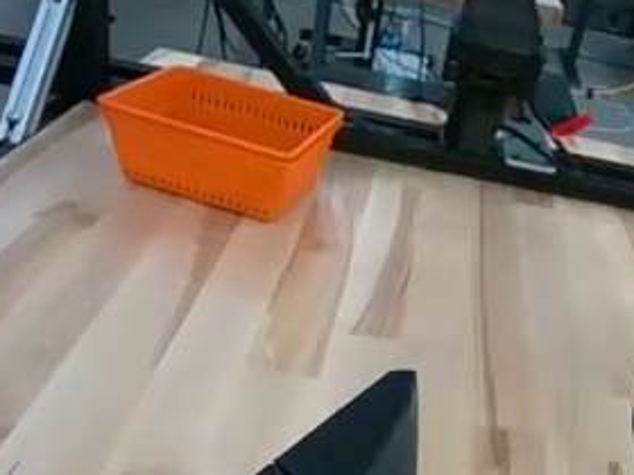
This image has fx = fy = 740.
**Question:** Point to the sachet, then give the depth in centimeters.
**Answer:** The camera can't see the sachet from here.

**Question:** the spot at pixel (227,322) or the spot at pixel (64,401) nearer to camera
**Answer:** The spot at pixel (64,401) sits closer.

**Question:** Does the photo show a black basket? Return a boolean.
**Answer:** False

